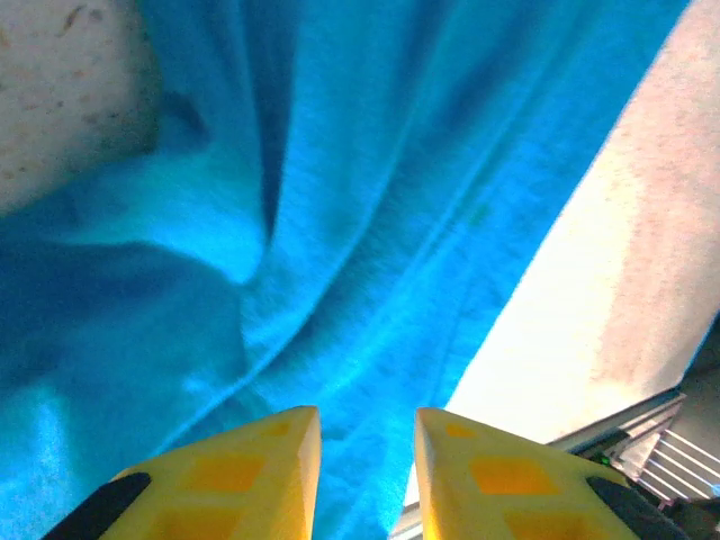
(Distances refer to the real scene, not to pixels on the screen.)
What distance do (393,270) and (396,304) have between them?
19 millimetres

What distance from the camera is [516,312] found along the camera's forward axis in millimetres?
233

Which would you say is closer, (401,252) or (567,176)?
(401,252)

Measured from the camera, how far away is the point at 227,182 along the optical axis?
0.11m

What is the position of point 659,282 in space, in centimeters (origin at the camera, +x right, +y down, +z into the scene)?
(25.0, 1.1, 36.2)

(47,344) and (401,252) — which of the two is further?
(401,252)

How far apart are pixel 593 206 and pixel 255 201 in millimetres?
200

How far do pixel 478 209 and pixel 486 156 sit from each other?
2.2 centimetres

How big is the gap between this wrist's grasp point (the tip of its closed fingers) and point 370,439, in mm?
110

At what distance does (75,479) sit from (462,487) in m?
0.10

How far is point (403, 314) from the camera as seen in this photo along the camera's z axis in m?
0.18

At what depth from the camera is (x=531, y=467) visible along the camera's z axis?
67mm

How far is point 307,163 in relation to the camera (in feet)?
0.39

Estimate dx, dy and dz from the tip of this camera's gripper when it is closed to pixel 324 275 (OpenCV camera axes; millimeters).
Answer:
(-12, -33, 41)

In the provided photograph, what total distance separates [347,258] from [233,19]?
7.4 cm

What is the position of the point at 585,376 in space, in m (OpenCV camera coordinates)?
(0.178, 0.084, 0.343)

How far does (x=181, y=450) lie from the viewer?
0.230 ft

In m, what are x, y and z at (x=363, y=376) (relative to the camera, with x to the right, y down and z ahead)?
(0.002, 0.043, 0.178)

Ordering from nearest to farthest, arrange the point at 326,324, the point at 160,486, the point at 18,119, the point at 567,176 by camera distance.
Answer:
the point at 160,486 < the point at 18,119 < the point at 326,324 < the point at 567,176

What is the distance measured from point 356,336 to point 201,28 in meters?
0.10

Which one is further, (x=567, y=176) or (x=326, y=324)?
(x=567, y=176)

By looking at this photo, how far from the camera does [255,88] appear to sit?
10.6 centimetres

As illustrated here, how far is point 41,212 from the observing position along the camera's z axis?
0.09 m

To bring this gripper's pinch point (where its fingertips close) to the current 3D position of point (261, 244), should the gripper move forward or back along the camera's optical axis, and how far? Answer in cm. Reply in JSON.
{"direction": "forward", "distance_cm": 2.8}

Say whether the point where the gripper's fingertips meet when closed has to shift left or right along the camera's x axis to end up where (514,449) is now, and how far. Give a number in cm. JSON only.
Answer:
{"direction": "right", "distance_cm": 2.4}

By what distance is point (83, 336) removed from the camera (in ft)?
0.34

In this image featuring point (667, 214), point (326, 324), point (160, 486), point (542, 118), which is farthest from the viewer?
point (667, 214)
